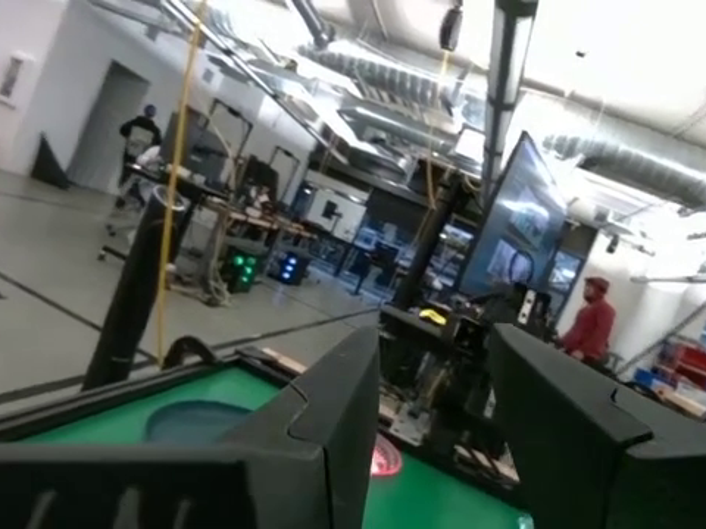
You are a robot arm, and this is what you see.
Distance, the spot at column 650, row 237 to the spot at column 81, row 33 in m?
7.08 meters

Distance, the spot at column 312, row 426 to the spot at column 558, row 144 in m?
4.41 meters

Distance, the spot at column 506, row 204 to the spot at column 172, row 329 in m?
3.11 meters

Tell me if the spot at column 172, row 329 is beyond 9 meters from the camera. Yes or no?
no

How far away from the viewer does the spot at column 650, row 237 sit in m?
5.03 meters

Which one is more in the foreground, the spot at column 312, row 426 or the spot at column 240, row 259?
the spot at column 312, row 426

